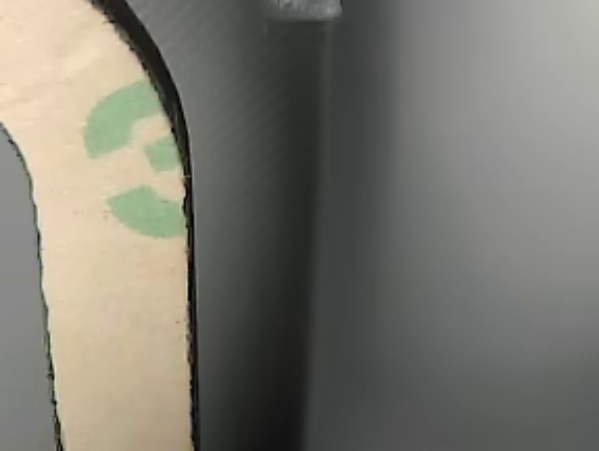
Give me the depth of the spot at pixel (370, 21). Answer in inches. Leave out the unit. 7.5
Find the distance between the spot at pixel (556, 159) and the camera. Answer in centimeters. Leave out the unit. 20.0
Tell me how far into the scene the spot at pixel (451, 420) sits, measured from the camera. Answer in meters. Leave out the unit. 0.222
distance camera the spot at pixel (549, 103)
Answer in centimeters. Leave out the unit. 19.6
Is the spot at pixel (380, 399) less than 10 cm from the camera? no
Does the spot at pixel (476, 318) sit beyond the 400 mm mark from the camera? no
